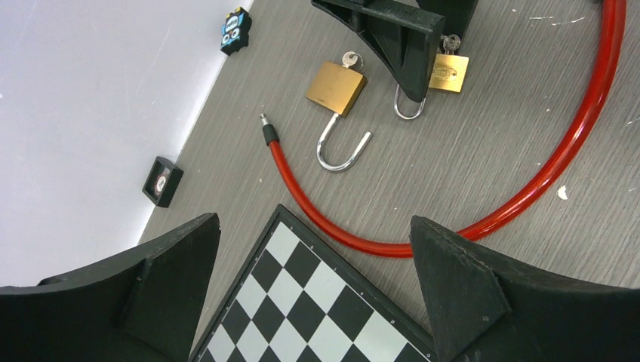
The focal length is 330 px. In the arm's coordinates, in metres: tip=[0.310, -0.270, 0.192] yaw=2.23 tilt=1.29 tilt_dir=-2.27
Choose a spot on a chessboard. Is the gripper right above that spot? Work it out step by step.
Chessboard: pixel (305, 313)
Going straight down, the gripper lands at: (434, 258)
Error right in the image ≈ -0.125 m
Error up in the image ≈ -0.045 m
Image right, in the arm's axes = (cos(yaw), sin(yaw)) = (cos(2.23), sin(2.23)) = (-0.612, 0.790)
Image up, in the arm's axes = (-sin(yaw), cos(yaw)) = (-0.790, -0.612)
Move = error right × image right + error up × image up = -0.125 × (-0.612, 0.790) + (-0.045) × (-0.790, -0.612) = (0.112, -0.071) m
Target = tip + move = (0.310, -0.270) + (0.112, -0.071) = (0.422, -0.341) m
Distance to move = √(0.112² + (-0.071)²) = 0.133 m
Lined up (within 0.02 m)? 0.133 ≥ 0.02, so no
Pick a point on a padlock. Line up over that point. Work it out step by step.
Padlock: pixel (339, 83)
Going straight down, the gripper lands at: (434, 258)
Error right in the image ≈ -0.075 m
Error up in the image ≈ 0.199 m
Image right, in the arm's axes = (cos(yaw), sin(yaw)) = (cos(2.23), sin(2.23)) = (-0.612, 0.790)
Image up, in the arm's axes = (-sin(yaw), cos(yaw)) = (-0.790, -0.612)
Move = error right × image right + error up × image up = -0.075 × (-0.612, 0.790) + 0.199 × (-0.790, -0.612) = (-0.111, -0.181) m
Target = tip + move = (0.310, -0.270) + (-0.111, -0.181) = (0.199, -0.451) m
Distance to move = √((-0.111)² + (-0.181)²) = 0.212 m
Lined up before moving (within 0.02 m)? 0.212 ≥ 0.02, so no
